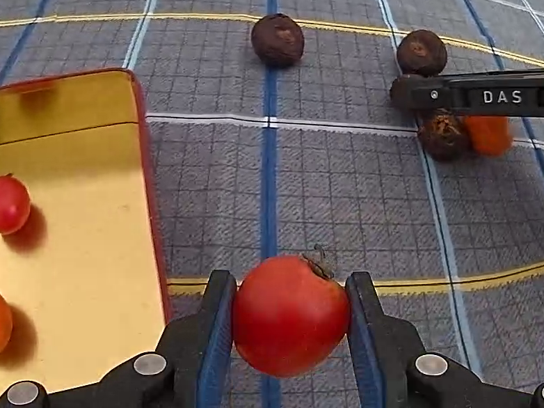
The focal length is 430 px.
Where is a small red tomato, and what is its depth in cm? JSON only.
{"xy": [291, 314], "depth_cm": 10.1}
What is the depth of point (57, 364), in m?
0.171
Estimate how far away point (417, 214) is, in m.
0.246
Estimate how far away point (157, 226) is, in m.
0.169
